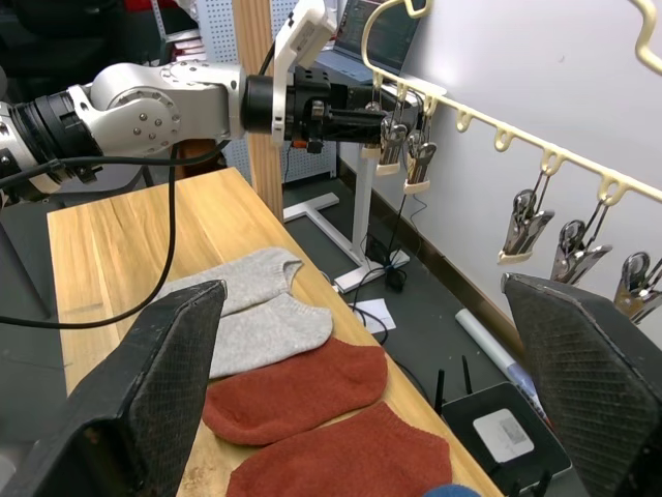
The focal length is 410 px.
Of pixel (407, 418) and pixel (383, 313), the camera is farther from pixel (383, 313).
In the depth comparison of pixel (565, 439) and pixel (253, 200), the closer one is pixel (565, 439).
Pixel (583, 357) and pixel (552, 47) differ in depth, and the closer of them is pixel (583, 357).
Pixel (484, 363) is at a depth of 1175 mm.
Pixel (552, 47) and pixel (383, 313) are 851 mm apart.
